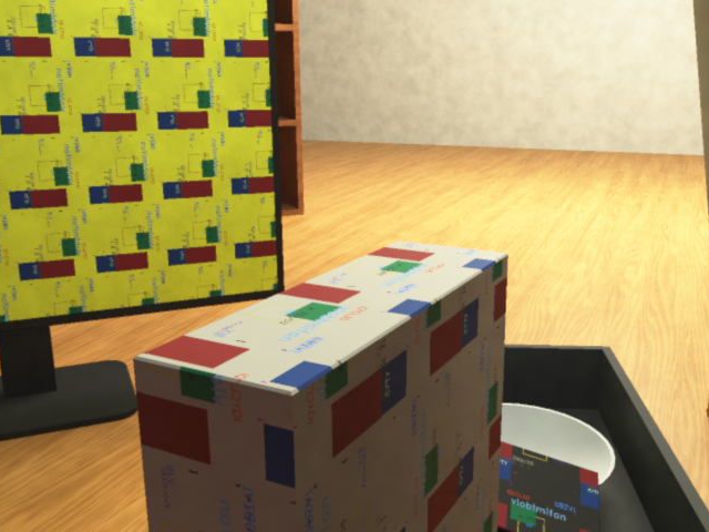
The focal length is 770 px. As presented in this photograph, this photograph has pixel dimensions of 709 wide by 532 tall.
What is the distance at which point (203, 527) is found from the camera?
0.229 m

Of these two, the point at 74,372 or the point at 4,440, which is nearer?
the point at 4,440

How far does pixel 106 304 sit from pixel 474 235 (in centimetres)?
101.0

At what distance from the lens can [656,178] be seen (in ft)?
8.373

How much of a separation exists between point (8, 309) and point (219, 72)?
0.351 meters

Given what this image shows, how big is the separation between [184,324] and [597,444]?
0.669 m

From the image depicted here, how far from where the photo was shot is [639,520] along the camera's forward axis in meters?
0.642

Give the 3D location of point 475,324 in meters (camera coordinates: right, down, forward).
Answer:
(0.050, 0.024, 0.317)

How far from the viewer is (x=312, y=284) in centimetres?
29.8

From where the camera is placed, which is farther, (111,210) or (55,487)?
(111,210)

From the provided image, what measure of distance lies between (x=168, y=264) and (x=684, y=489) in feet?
1.990

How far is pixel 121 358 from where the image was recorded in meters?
1.034

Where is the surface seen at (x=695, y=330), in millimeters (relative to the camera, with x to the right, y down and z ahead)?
(498, 95, 1102)

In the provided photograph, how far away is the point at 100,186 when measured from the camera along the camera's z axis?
2.841 ft

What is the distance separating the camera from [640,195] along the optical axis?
2.234m

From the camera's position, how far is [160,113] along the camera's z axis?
871 millimetres

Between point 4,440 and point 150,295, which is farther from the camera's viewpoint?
point 150,295
